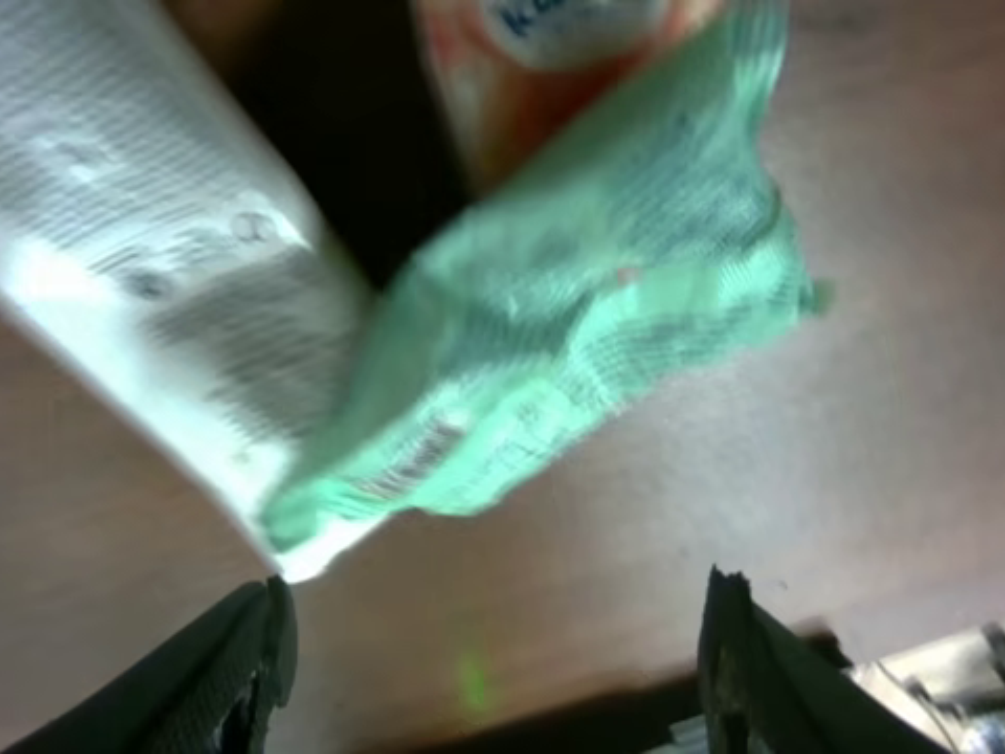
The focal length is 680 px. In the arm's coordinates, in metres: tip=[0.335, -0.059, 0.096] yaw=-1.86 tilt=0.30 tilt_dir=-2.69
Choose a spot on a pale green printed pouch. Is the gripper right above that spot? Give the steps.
Pale green printed pouch: at (620, 269)
Spot straight below the gripper: (434, 437)
Gap right in the image: about 0.032 m
Gap up in the image: about 0.032 m
Image right, in the arm's axes = (cos(yaw), sin(yaw)) = (cos(-1.86), sin(-1.86)) = (-0.285, -0.958)
Image up, in the arm's axes = (-sin(yaw), cos(yaw)) = (0.958, -0.285)
Move = gap right * image right + gap up * image up = 0.032 * (-0.285, -0.958) + 0.032 * (0.958, -0.285) = (0.022, -0.040) m
New position = tip + move = (0.335, -0.059) + (0.022, -0.040) = (0.357, -0.099) m
Length of the move = sqrt(0.022^2 + (-0.040)^2) = 0.046 m
Lined up (within 0.02 m)? 0.046 >= 0.02, so no
